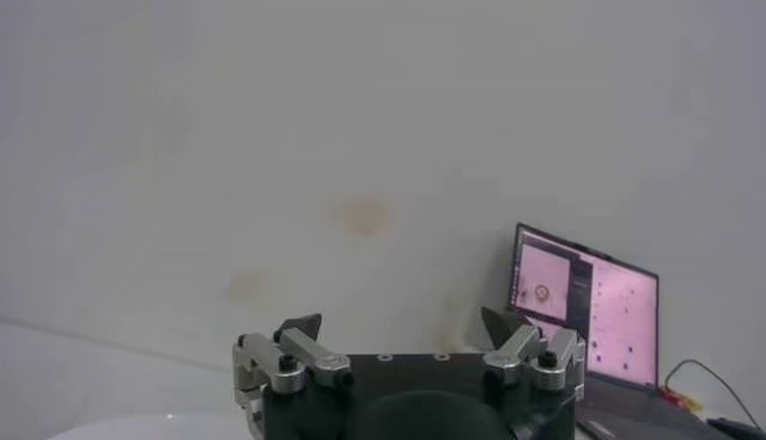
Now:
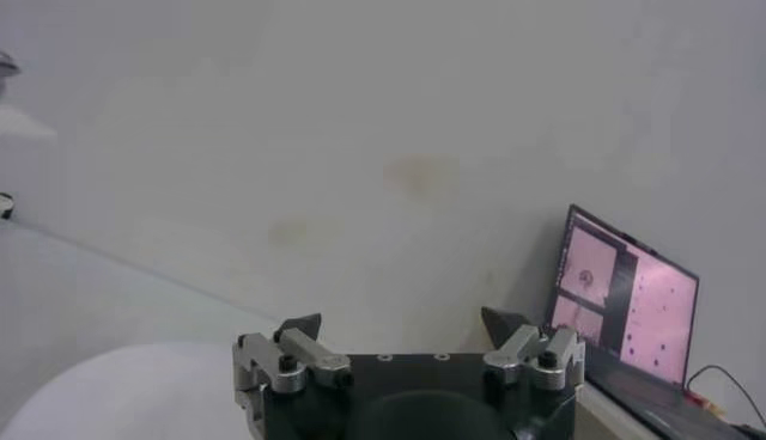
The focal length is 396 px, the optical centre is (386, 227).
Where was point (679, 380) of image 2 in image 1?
[652, 381]
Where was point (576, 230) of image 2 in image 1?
[525, 247]
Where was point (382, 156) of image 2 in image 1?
[327, 202]
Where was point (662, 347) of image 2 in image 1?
[629, 349]
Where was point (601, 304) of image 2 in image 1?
[560, 316]
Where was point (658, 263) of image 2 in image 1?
[615, 267]
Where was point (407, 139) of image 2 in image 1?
[349, 183]
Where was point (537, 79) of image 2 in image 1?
[467, 110]
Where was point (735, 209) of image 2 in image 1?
[682, 204]
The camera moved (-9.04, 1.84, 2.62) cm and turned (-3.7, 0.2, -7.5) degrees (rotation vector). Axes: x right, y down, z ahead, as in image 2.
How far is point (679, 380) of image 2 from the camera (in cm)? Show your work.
Same point in image 1: (652, 381)
Lens distortion: small
Corrected for the turn = (652, 381) rotated by (3.7, -0.2, 7.5) degrees = (623, 384)
Parallax in x = 623 - 679 = -56 px
Pixels from centre = 623 - 386 = 237 px
Depth = (focal length * move right - pixels from centre * move ahead) / parallax = (396 * (-9.04) - 237 * 2.62) / (-56) = (-3579.84 - 620.94) / (-56) = -4200.78 / (-56) = 75.0 cm
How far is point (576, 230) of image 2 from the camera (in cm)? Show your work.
Same point in image 1: (525, 247)
Lens distortion: small
Corrected for the turn = (525, 247) rotated by (3.7, -0.2, 7.5) degrees = (521, 239)
Parallax in x = 521 - 576 = -55 px
Pixels from centre = 521 - 386 = 135 px
Depth = (focal length * move right - pixels from centre * move ahead) / parallax = (396 * (-9.04) - 135 * 2.62) / (-55) = (-3579.84 - 353.7) / (-55) = -3933.54 / (-55) = 71.5 cm
